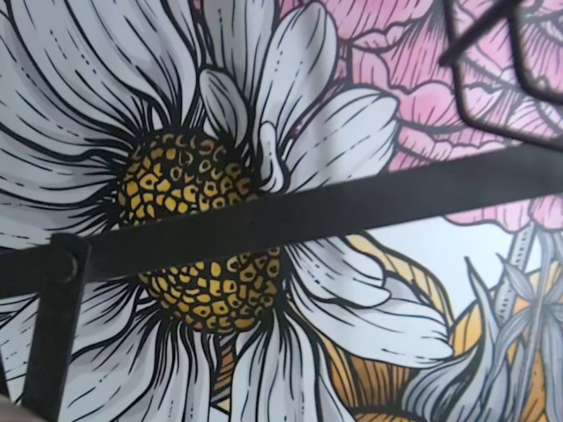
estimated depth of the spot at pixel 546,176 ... 5 in
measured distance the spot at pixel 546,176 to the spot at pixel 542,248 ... 6 in
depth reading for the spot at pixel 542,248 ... 10 in
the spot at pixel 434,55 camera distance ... 10 in
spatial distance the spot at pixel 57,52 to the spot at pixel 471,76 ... 8 in
